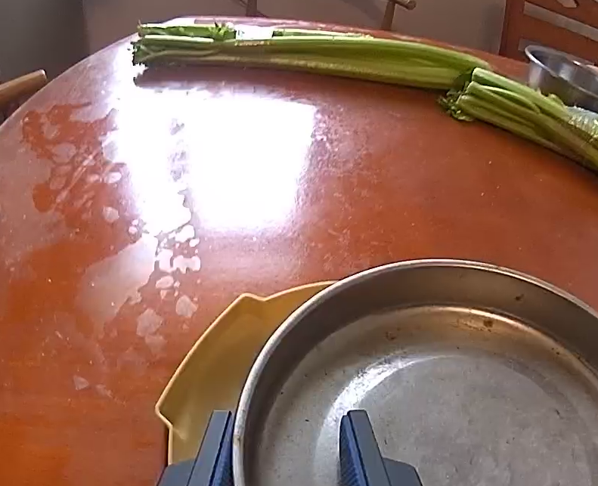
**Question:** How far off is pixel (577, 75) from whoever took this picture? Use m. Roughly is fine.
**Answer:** 0.57 m

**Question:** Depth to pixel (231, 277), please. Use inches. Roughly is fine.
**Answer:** 11 in

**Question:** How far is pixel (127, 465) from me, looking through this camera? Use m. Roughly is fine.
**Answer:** 0.19 m

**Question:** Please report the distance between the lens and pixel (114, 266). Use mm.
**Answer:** 273 mm

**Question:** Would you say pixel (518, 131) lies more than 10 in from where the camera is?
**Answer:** Yep

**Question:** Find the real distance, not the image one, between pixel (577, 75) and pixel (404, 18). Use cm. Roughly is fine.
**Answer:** 84 cm

